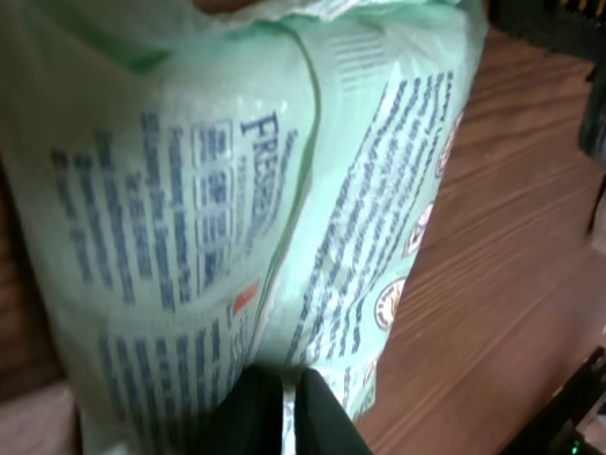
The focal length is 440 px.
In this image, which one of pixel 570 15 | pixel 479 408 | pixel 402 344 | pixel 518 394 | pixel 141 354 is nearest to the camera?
pixel 141 354

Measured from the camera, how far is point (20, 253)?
65 mm

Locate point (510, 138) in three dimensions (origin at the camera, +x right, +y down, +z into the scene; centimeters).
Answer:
(7.2, -3.1, 15.6)

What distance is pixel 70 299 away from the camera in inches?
2.54

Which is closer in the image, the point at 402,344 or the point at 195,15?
the point at 195,15

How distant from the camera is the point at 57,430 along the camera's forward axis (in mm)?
82

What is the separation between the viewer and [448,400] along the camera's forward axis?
9.12 inches

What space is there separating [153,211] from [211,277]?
0.015 metres

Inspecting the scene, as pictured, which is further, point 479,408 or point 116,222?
point 479,408

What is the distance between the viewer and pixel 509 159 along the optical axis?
0.162 meters

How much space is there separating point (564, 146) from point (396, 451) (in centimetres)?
16.0

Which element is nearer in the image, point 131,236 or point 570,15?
point 131,236

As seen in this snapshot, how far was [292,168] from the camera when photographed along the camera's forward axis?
0.233 ft

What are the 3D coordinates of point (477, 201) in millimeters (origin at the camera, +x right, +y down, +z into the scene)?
(62, -9, 159)

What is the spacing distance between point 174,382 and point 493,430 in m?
0.324

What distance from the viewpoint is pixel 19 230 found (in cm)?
6.4

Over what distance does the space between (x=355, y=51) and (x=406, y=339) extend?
0.125 metres

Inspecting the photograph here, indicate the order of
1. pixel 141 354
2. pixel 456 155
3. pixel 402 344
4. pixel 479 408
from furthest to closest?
pixel 479 408, pixel 402 344, pixel 456 155, pixel 141 354

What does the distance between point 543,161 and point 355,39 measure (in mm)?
143

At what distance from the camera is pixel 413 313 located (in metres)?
0.163

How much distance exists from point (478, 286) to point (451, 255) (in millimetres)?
39

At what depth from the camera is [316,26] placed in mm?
70

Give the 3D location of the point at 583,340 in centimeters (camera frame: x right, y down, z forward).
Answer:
(26.2, 10.6, 41.9)
